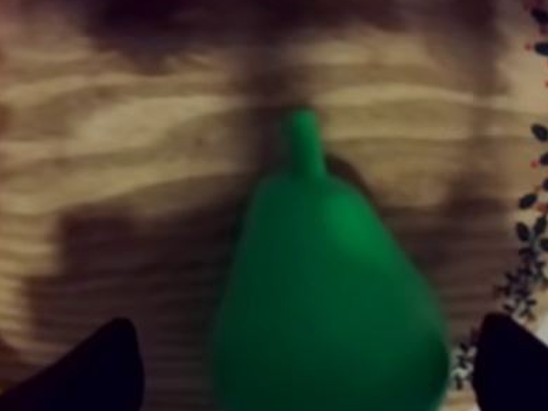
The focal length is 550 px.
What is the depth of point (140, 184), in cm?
14.8
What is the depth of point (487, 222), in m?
0.167
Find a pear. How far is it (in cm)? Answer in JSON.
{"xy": [329, 329], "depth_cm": 11.5}
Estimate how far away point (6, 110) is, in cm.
13.4
